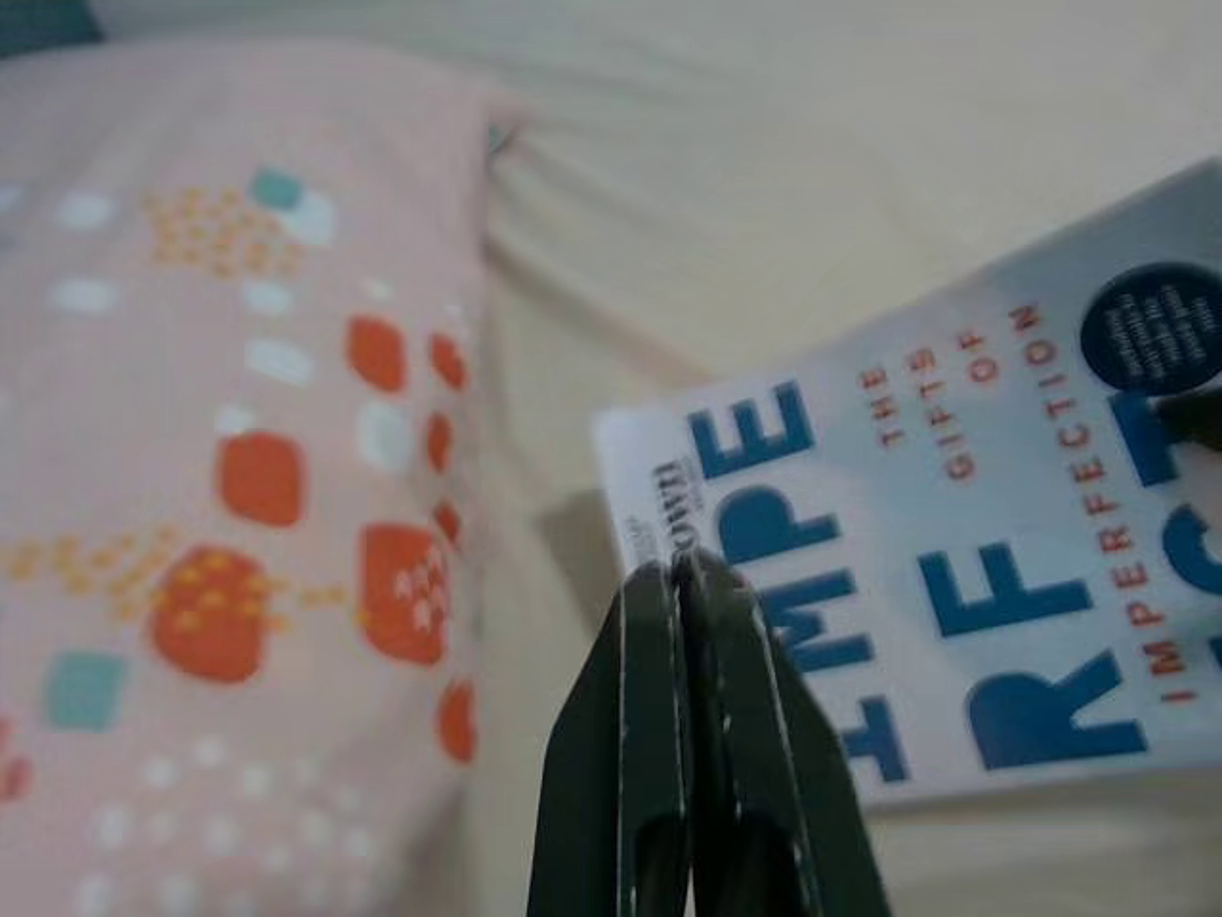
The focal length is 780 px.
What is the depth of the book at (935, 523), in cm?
23.1
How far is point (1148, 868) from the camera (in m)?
0.238
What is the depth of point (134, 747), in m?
0.173
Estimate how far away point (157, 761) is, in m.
0.173
